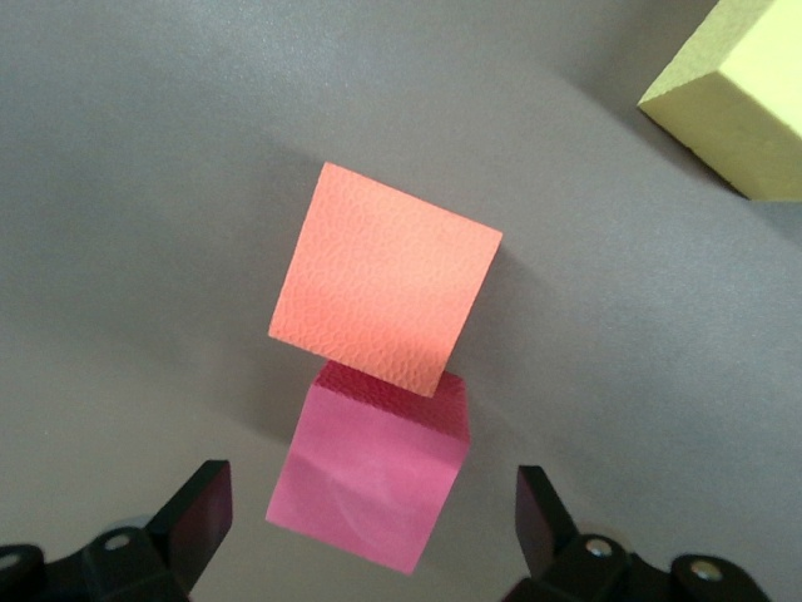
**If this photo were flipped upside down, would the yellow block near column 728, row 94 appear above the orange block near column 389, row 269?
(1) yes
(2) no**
2

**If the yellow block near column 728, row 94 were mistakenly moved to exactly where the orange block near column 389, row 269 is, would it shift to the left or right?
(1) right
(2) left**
2

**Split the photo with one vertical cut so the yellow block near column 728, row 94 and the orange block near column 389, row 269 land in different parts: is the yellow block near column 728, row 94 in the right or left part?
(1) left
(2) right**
2

